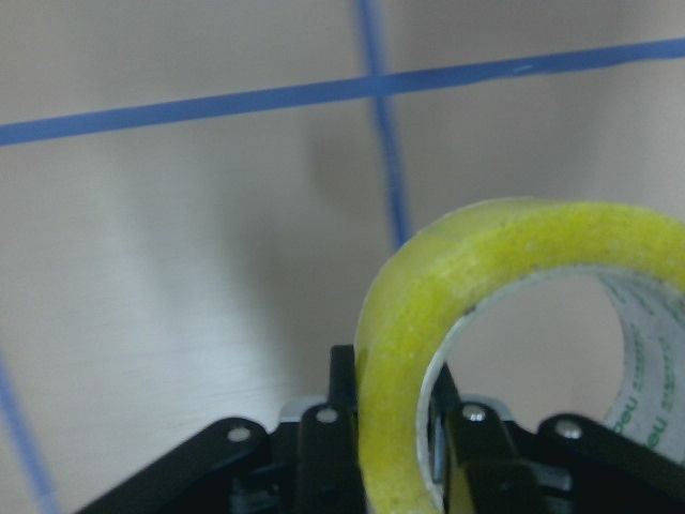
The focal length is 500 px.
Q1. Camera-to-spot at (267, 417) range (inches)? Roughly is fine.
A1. About 12 inches.

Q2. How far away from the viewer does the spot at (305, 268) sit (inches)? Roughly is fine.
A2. About 11 inches.

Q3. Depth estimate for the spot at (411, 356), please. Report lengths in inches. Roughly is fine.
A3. About 5 inches.

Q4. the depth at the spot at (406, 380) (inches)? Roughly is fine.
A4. About 5 inches.

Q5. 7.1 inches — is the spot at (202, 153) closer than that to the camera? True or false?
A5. False.

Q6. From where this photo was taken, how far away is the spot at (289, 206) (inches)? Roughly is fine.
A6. About 10 inches.

